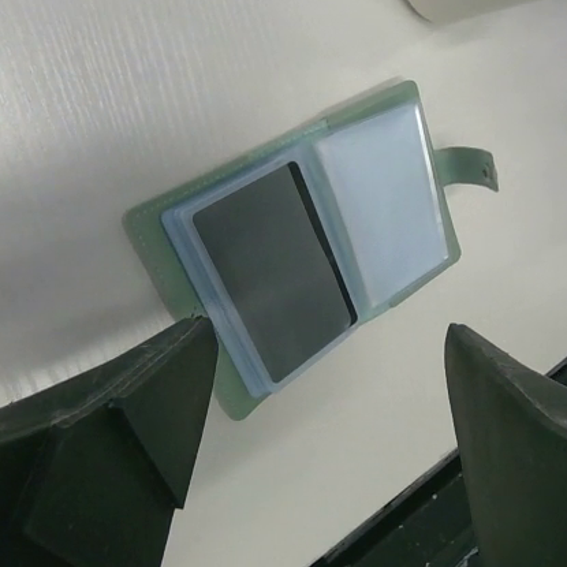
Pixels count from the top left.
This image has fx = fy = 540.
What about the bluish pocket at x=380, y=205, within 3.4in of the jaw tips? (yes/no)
No.
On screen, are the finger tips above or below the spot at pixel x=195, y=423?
Above.
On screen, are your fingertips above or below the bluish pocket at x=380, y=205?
Below.
